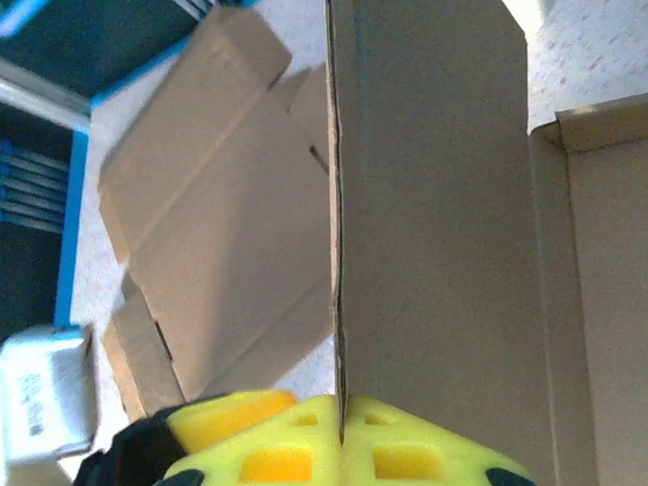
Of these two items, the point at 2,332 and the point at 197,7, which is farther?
the point at 2,332

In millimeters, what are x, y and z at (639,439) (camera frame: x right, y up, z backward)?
(173, -107, -239)

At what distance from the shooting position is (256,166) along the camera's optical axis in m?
0.479

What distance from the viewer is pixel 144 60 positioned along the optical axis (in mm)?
702

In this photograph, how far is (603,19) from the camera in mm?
322

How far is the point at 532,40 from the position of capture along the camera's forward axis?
349 mm

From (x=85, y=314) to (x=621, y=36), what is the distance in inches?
26.75

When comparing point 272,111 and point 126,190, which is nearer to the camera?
point 272,111

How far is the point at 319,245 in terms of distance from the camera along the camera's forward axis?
1.377ft

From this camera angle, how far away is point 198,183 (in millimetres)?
532

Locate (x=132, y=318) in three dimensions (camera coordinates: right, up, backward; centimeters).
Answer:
(-23.6, -9.3, -56.4)

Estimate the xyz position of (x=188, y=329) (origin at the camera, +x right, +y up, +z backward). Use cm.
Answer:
(-14.9, -9.6, -50.1)

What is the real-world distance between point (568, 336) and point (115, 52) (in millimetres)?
708

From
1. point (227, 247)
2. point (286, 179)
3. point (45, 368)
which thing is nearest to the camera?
point (45, 368)

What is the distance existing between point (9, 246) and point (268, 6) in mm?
509

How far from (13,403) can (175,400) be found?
1.208ft

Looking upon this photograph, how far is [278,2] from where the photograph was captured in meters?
0.541

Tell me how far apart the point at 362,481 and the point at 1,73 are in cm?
84.9

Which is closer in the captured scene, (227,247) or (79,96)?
(227,247)

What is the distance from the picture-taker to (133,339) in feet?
1.818

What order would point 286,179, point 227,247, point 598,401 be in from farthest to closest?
point 227,247, point 286,179, point 598,401

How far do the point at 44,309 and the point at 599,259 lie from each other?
0.741 metres

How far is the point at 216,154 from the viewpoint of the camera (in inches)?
20.53
